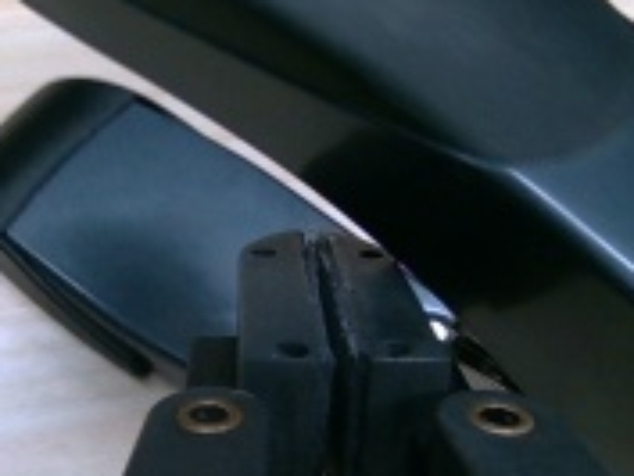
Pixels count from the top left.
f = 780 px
the spot at 127,402 range from camera (m)	0.15
the spot at 442,470 depth (m)	0.07
the spot at 234,467 observed depth (m)	0.07
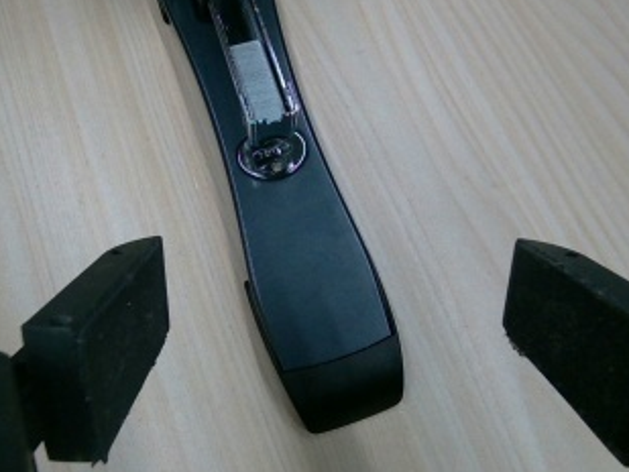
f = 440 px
the spot at 375,452 range from camera (m)	0.17
the spot at 249,232 depth (m)	0.17
the spot at 599,318 observed depth (m)	0.08
